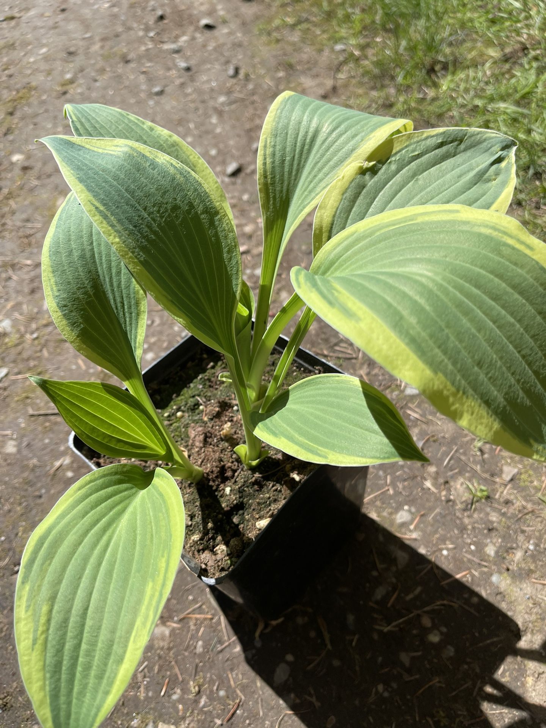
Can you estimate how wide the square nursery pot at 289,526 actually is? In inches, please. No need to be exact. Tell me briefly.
4in, roughly.
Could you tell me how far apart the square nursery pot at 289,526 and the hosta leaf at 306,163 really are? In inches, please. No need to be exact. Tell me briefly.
Approximately 6in.
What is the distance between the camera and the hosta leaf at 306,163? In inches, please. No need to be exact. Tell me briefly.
Maybe 11in.
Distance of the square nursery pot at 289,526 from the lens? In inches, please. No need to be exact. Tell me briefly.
12in.
